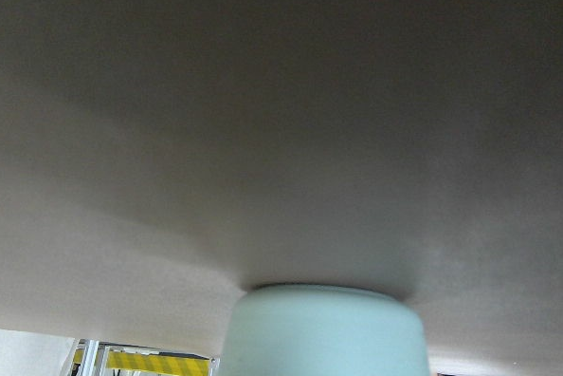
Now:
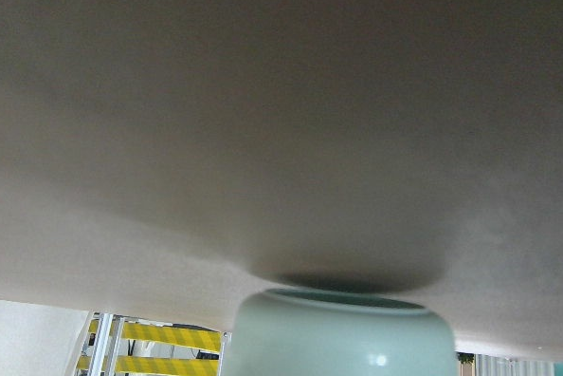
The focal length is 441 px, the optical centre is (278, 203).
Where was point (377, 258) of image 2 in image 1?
[348, 265]
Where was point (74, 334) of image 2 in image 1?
[58, 364]
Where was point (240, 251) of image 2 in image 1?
[231, 261]
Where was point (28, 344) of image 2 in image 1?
[12, 374]
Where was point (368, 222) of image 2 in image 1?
[335, 231]
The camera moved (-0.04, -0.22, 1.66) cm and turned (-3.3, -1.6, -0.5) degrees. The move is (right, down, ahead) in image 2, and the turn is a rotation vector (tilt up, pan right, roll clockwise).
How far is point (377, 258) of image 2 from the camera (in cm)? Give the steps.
In image 1: (348, 265)
Lens distortion: small
Without the rotation = (348, 265) rotated by (3.3, 1.6, 0.5) degrees = (360, 240)
Shift in y = 240 - 258 = -18 px
Pixels from centre = 240 - 203 = 37 px
Depth = (focal length * move down - pixels from centre * move ahead) / shift = (441 * (-0.22) - 37 * 1.66) / (-18) = (-97.02 - 61.42) / (-18) = -158.44 / (-18) = 8.8 cm
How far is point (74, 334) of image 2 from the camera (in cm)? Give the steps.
In image 1: (58, 364)
Lens distortion: small
Without the rotation = (58, 364) rotated by (3.3, 1.6, 0.5) degrees = (76, 332)
Shift in x = 76 - 74 = 2 px, too small to triangulate
Estimated depth: about 130.8 cm
